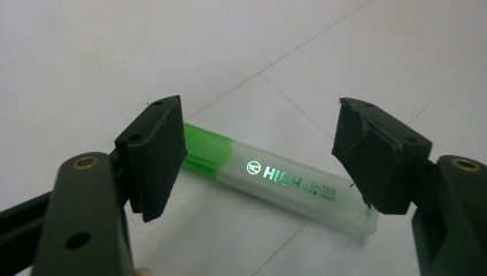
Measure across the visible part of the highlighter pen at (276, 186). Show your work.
True span ≈ 2.4 cm
Opposite edges: (270, 202), (287, 159)
Span in the image = √((287 − 270)² + (202 − 159)²) = 46 px
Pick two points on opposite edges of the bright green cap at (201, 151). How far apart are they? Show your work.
True span ≈ 2.3 cm
Opposite edges: (195, 171), (209, 132)
Span in the image = √((209 − 195)² + (171 − 132)²) = 41 px
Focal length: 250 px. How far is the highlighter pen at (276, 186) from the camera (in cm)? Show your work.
Depth = focal length × true span ÷ span in the image = 250 × 2.4 ÷ 46 = 13.0 cm
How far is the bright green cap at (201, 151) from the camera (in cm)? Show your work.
Depth = focal length × true span ÷ span in the image = 250 × 2.3 ÷ 41 = 14.0 cm
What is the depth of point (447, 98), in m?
0.166
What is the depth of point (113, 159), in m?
0.079
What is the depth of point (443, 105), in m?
0.163
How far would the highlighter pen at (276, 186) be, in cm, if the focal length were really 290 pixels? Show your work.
Depth = focal length × true span ÷ span in the image = 290 × 2.4 ÷ 46 = 15.1 cm
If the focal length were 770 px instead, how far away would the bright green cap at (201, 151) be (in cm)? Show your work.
Depth = focal length × true span ÷ span in the image = 770 × 2.3 ÷ 41 = 43.2 cm
